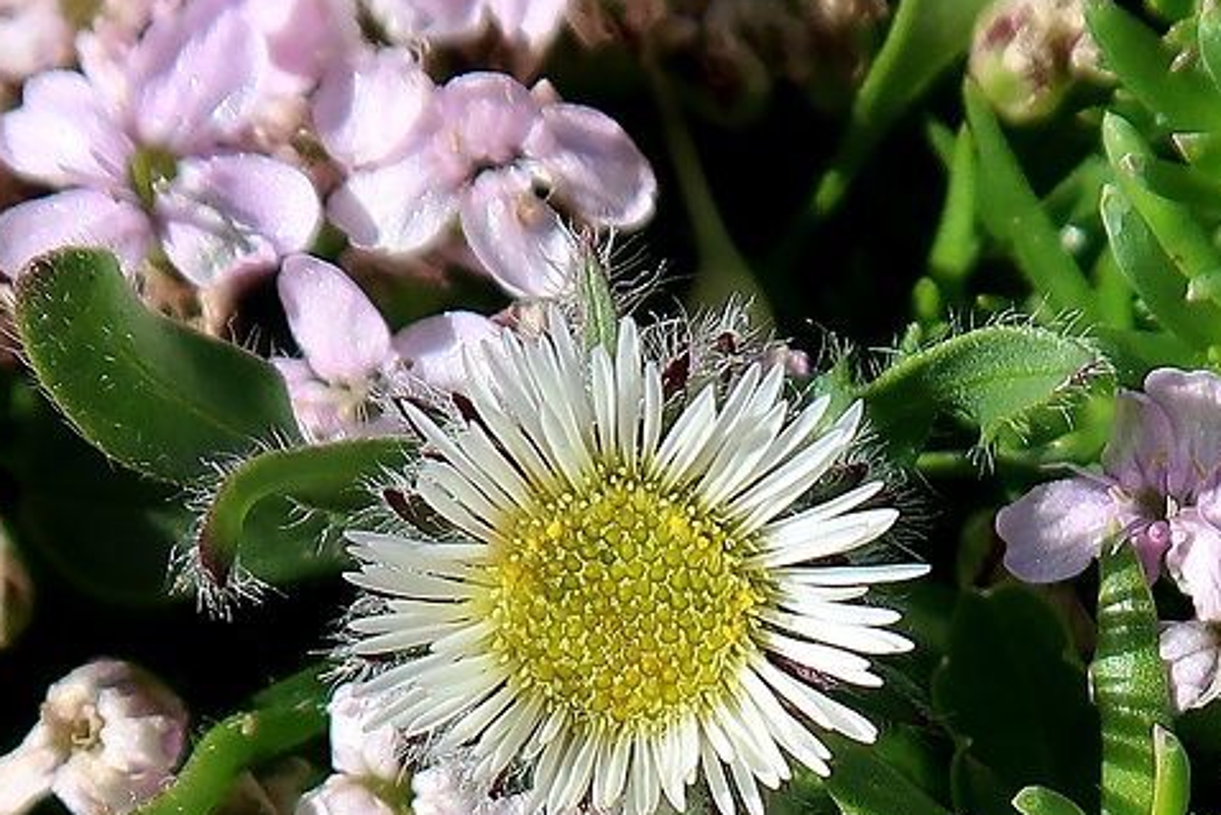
true width of the white flower at (x=624, y=583):
2.0 centimetres
object length the pink flower at (x=489, y=175):
1.3 centimetres
the pink flower at (x=489, y=175) camera depth:
10.3 centimetres
